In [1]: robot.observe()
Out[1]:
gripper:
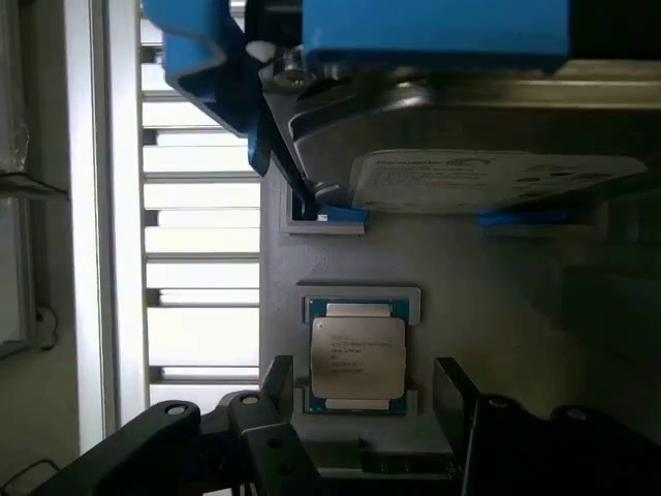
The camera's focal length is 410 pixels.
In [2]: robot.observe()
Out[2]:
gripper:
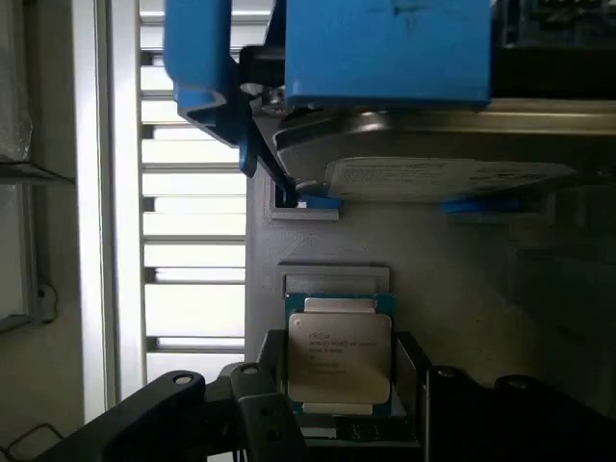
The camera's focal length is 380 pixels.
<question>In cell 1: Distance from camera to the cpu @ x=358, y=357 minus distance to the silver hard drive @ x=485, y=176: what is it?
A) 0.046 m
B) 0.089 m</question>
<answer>B</answer>
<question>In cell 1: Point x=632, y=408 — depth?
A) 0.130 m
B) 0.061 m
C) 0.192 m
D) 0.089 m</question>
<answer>C</answer>
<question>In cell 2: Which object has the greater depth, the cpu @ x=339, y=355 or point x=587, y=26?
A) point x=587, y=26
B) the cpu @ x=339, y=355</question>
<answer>B</answer>
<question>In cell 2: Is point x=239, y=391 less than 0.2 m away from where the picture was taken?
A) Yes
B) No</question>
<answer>A</answer>
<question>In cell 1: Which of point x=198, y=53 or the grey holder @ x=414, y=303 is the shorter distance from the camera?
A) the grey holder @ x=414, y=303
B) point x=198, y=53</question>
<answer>B</answer>
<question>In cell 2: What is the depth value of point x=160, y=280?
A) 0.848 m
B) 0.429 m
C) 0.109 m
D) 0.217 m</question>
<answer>D</answer>
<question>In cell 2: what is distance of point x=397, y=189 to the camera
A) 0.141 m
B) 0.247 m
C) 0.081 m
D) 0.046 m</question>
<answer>A</answer>
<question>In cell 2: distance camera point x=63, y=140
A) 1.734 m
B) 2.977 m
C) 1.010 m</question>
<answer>C</answer>
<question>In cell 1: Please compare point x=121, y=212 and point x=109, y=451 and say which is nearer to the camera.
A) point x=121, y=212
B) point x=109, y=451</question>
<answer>B</answer>
